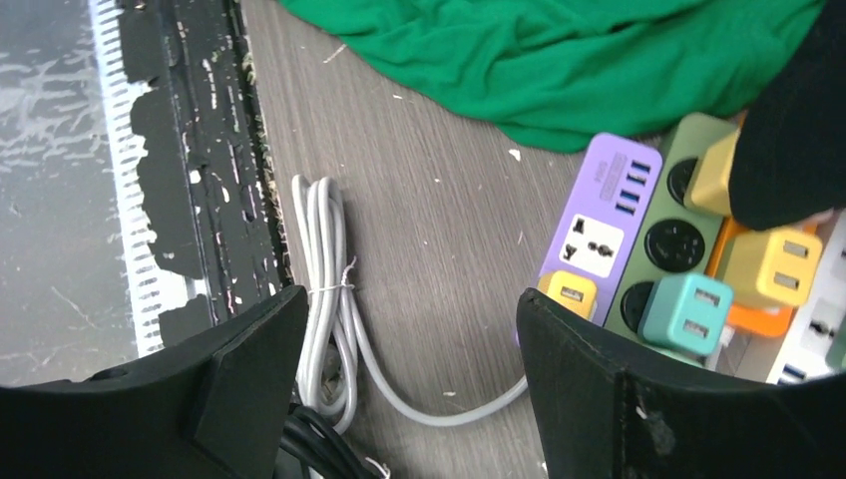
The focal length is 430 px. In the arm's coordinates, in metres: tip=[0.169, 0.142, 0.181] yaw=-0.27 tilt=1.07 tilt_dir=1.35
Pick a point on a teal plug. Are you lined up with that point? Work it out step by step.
Teal plug: at (688, 303)
Where the gripper would land if it went straight down: (434, 314)
Error right in the image ~ 0.139 m
Error up in the image ~ 0.001 m
Image right, in the arm's axes = (cos(yaw), sin(yaw)) = (cos(-0.27), sin(-0.27)) = (0.964, -0.267)
Image up, in the arm's axes = (-sin(yaw), cos(yaw)) = (0.267, 0.964)
Move = error right * image right + error up * image up = 0.139 * (0.964, -0.267) + 0.001 * (0.267, 0.964) = (0.134, -0.036) m
New position = tip + move = (0.169, 0.142) + (0.134, -0.036) = (0.303, 0.106) m
Length of the move = sqrt(0.134**2 + (-0.036)**2) = 0.139 m
Lined up (within 0.02 m)? 0.139 >= 0.02, so no
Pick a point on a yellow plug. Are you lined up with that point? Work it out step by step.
Yellow plug: at (770, 258)
Where the gripper would land if it went straight down: (434, 314)
Error right in the image ~ 0.182 m
Error up in the image ~ 0.023 m
Image right, in the arm's axes = (cos(yaw), sin(yaw)) = (cos(-0.27), sin(-0.27)) = (0.964, -0.267)
Image up, in the arm's axes = (-sin(yaw), cos(yaw)) = (0.267, 0.964)
Move = error right * image right + error up * image up = 0.182 * (0.964, -0.267) + 0.023 * (0.267, 0.964) = (0.182, -0.026) m
New position = tip + move = (0.169, 0.142) + (0.182, -0.026) = (0.351, 0.116) m
Length of the move = sqrt(0.182**2 + (-0.026)**2) = 0.184 m
Lined up (within 0.02 m)? 0.184 >= 0.02, so no
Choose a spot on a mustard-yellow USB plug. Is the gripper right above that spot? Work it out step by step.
Mustard-yellow USB plug: at (571, 289)
Where the gripper would land if it went straight down: (434, 314)
Error right in the image ~ 0.078 m
Error up in the image ~ 0.009 m
Image right, in the arm's axes = (cos(yaw), sin(yaw)) = (cos(-0.27), sin(-0.27)) = (0.964, -0.267)
Image up, in the arm's axes = (-sin(yaw), cos(yaw)) = (0.267, 0.964)
Move = error right * image right + error up * image up = 0.078 * (0.964, -0.267) + 0.009 * (0.267, 0.964) = (0.078, -0.012) m
New position = tip + move = (0.169, 0.142) + (0.078, -0.012) = (0.247, 0.130) m
Length of the move = sqrt(0.078**2 + (-0.012)**2) = 0.079 m
Lined up (within 0.02 m)? 0.079 >= 0.02, so no
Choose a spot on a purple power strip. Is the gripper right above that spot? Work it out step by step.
Purple power strip: at (601, 222)
Where the gripper would land if it went straight down: (434, 314)
Error right in the image ~ 0.113 m
Error up in the image ~ 0.058 m
Image right, in the arm's axes = (cos(yaw), sin(yaw)) = (cos(-0.27), sin(-0.27)) = (0.964, -0.267)
Image up, in the arm's axes = (-sin(yaw), cos(yaw)) = (0.267, 0.964)
Move = error right * image right + error up * image up = 0.113 * (0.964, -0.267) + 0.058 * (0.267, 0.964) = (0.124, 0.026) m
New position = tip + move = (0.169, 0.142) + (0.124, 0.026) = (0.293, 0.168) m
Length of the move = sqrt(0.124**2 + 0.026**2) = 0.127 m
Lined up (within 0.02 m)? 0.127 >= 0.02, so no
